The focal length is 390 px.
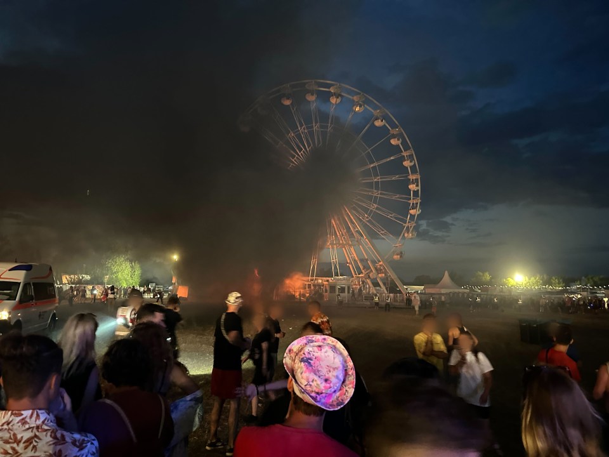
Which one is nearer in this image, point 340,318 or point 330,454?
point 330,454

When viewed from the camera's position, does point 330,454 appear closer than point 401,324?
Yes

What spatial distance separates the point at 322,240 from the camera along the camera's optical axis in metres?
32.6

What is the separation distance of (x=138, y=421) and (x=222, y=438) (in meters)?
3.29

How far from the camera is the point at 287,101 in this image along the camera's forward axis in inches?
1097

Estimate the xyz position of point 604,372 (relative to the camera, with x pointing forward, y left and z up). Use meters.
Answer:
(3.48, -2.70, -1.30)

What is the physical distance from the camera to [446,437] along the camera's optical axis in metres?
2.16

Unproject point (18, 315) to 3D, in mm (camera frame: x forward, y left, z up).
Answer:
(10391, 7686, -2324)

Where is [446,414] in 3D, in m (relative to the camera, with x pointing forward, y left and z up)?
(2.20, -0.81, -1.05)

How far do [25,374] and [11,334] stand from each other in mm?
515

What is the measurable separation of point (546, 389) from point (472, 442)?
685 mm

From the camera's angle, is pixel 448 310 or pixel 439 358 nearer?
pixel 439 358

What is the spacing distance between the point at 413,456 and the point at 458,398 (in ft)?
1.64

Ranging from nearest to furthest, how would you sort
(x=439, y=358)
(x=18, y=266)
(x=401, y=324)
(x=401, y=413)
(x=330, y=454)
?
1. (x=330, y=454)
2. (x=401, y=413)
3. (x=439, y=358)
4. (x=18, y=266)
5. (x=401, y=324)

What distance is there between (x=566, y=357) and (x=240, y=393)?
3350 millimetres

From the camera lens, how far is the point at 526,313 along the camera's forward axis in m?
28.7

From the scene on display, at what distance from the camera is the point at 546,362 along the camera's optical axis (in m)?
4.10

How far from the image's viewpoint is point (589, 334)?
1596 centimetres

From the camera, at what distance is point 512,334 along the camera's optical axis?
15.2 meters

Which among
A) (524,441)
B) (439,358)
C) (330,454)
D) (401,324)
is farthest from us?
(401,324)

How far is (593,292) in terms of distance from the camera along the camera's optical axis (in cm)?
5094

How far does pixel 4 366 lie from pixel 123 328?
1047 cm

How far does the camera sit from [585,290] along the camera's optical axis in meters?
59.3
